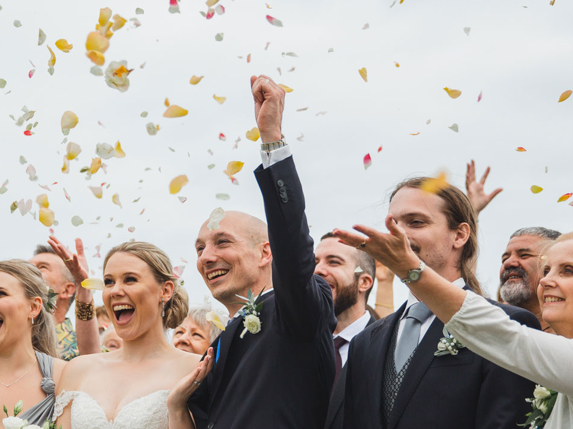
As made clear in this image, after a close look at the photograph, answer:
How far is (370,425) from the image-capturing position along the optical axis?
162 inches

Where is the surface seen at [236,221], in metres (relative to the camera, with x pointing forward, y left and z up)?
(4.94, 0.28, -0.04)

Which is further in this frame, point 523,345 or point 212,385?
point 212,385

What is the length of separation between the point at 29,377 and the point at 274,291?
2.01m

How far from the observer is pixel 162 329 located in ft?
17.2

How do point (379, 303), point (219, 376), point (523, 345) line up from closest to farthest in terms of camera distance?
point (523, 345) → point (219, 376) → point (379, 303)

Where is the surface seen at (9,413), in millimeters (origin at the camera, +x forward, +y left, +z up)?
(5016, 1603, -1158)

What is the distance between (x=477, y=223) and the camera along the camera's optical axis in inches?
191

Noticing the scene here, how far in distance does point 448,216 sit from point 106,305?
78.4 inches

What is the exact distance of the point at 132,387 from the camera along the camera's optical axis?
193 inches

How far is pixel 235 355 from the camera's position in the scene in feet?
14.8

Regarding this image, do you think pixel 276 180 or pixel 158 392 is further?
pixel 158 392

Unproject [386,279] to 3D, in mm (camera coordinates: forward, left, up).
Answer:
(7931, -864, -574)

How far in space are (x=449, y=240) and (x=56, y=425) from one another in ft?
7.72

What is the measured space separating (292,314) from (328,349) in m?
0.49

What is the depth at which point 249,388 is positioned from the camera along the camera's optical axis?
14.0ft

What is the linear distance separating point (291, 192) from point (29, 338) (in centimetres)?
242

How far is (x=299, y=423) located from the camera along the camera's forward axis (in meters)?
4.24

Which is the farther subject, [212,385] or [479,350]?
[212,385]

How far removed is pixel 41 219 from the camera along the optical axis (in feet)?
20.7

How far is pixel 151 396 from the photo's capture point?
4733 millimetres

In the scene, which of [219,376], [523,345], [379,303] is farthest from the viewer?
[379,303]

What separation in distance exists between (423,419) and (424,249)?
91cm
